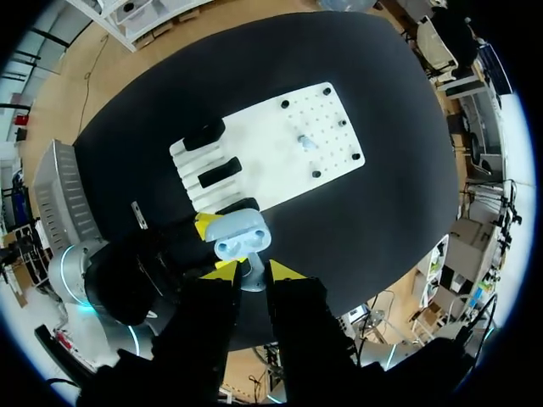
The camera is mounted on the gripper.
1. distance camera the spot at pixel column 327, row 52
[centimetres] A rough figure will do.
24 cm.
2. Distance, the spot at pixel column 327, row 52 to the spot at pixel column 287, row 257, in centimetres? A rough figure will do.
40 cm.
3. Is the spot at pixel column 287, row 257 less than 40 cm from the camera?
Yes.
